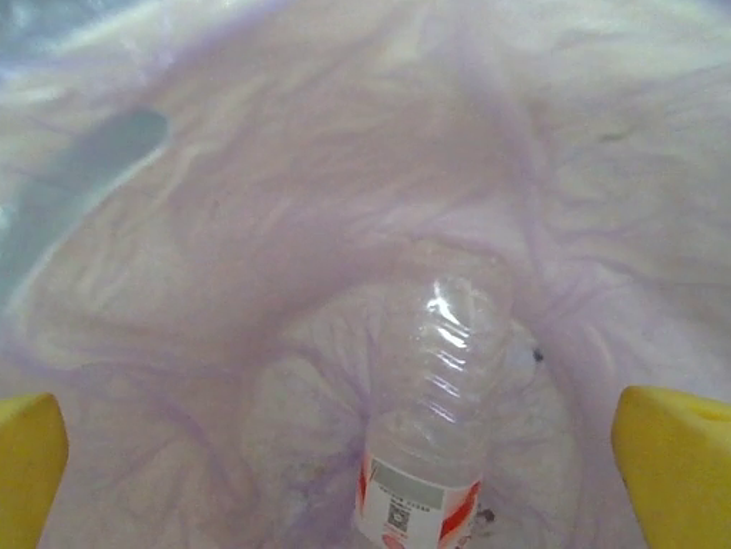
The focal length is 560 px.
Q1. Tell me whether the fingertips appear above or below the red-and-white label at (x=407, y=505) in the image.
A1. above

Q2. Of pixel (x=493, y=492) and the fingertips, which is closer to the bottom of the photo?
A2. pixel (x=493, y=492)

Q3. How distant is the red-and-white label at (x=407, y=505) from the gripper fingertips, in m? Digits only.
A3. 0.226

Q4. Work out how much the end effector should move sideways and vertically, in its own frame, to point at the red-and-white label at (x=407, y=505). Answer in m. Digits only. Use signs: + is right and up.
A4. 0.037, -0.187

